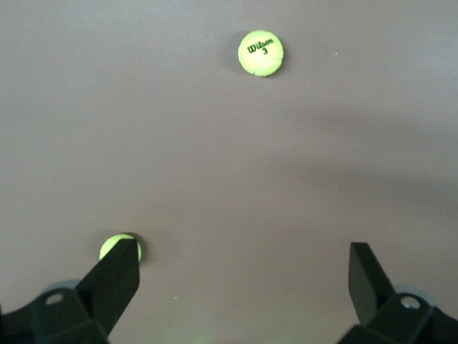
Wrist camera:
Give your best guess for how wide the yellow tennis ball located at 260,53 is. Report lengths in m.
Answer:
about 0.067 m
